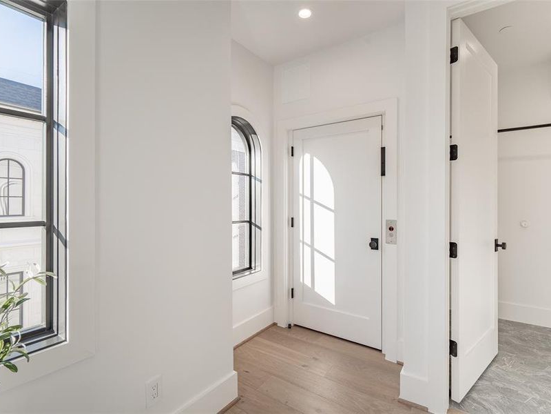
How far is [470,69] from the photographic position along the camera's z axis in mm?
1832

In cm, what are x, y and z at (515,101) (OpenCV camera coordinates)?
(252, -111, 294)

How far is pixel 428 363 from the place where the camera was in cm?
173

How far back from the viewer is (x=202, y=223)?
5.55 feet

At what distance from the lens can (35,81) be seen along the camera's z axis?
117 cm

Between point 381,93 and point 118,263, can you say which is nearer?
point 118,263

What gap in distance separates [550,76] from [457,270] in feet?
8.34

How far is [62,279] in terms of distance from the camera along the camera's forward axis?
1.18 meters

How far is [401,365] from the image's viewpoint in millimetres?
2221

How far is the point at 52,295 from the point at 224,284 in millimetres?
856

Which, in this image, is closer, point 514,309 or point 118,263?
point 118,263

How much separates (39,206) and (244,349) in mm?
1948

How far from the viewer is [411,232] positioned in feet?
5.92

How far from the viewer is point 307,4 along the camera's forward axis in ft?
6.78

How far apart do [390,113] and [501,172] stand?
5.52 ft

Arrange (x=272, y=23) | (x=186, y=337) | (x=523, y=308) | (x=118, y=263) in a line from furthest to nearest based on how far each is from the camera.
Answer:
(x=523, y=308) > (x=272, y=23) > (x=186, y=337) > (x=118, y=263)

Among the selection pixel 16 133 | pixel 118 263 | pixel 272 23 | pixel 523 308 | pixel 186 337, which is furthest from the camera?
pixel 523 308

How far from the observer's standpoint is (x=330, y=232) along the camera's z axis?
2735 mm

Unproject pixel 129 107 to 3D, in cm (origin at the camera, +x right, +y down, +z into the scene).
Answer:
(-66, -45, 135)

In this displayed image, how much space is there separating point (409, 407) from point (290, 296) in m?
1.44

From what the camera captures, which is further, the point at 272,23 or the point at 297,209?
the point at 297,209

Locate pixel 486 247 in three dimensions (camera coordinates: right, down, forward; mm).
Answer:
(1522, 290, 2033)

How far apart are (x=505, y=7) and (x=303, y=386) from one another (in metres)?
2.99
